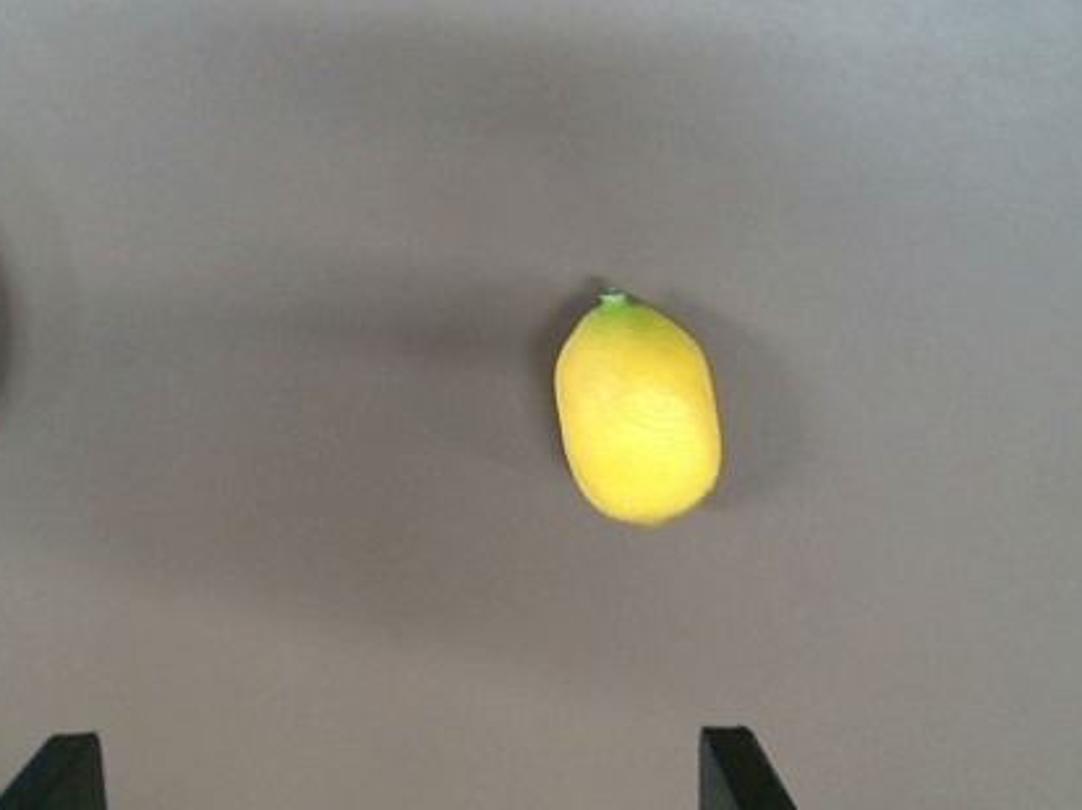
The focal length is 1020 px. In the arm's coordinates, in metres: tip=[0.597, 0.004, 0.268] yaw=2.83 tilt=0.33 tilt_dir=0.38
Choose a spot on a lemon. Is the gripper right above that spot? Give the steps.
Lemon: pixel (641, 414)
Going straight down, the gripper lands at: (586, 360)
Gap right in the picture ≈ 0.020 m
Gap up in the picture ≈ -0.017 m
Picture right, in the arm's axes = (cos(yaw), sin(yaw)) = (cos(2.83), sin(2.83)) = (-0.952, 0.307)
Picture up, in the arm's axes = (-sin(yaw), cos(yaw)) = (-0.307, -0.952)
Move = gap right × picture right + gap up × picture up = 0.020 × (-0.952, 0.307) + (-0.017) × (-0.307, -0.952) = (-0.014, 0.022) m
Target = tip + move = (0.597, 0.004) + (-0.014, 0.022) = (0.583, 0.026) m
Distance to move = √((-0.014)² + 0.022²) = 0.026 m
Lined up (within 0.02 m)? 0.026 ≥ 0.02, so no
